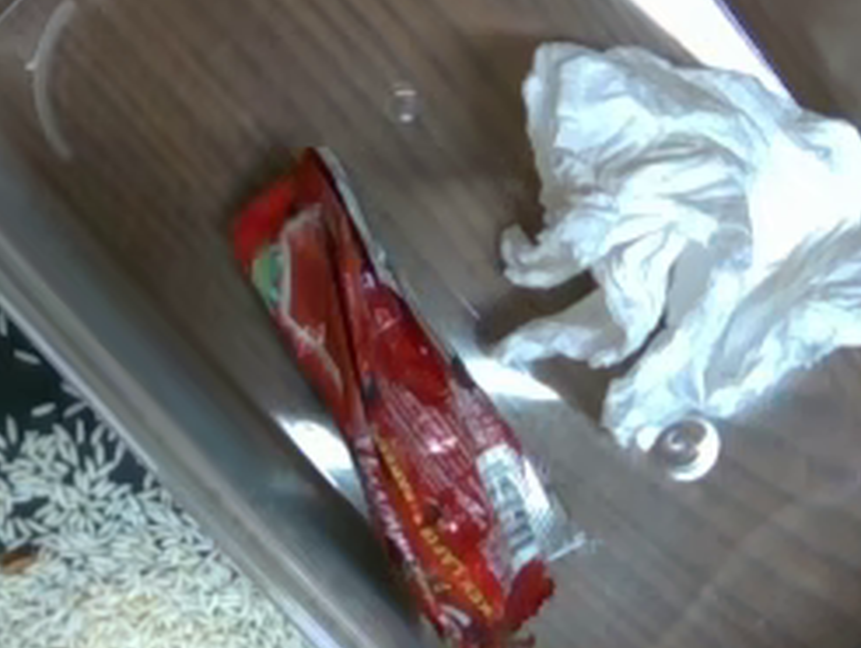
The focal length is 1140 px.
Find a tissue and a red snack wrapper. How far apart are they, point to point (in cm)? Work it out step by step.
Tissue: pixel (754, 250), depth ≈ 24.7 cm
Red snack wrapper: pixel (460, 506), depth ≈ 28.3 cm
Gap in the image plane ≈ 8.2 cm
Depth gap = 28.3 - 24.7 = 3.6 cm
Straight-line distance = √(gap in the image plane² + depth gap²) = √(8.2² + 3.6²) = 9.0 cm
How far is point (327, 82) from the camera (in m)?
0.287
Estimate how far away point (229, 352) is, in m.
0.298
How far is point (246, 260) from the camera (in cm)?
28.6
